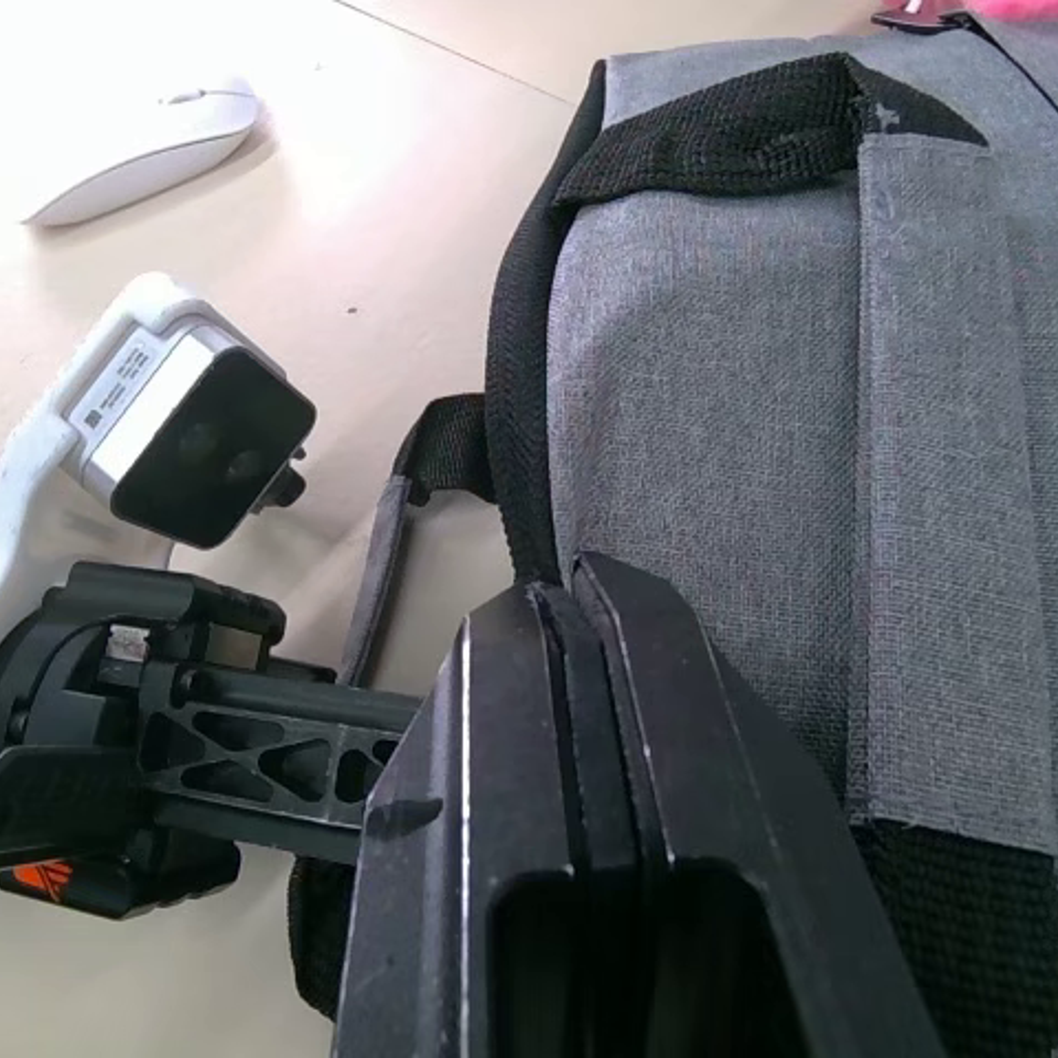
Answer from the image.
Query: What's the real length of the white mouse, longest dimension? No need to be exact.
Result: 9cm
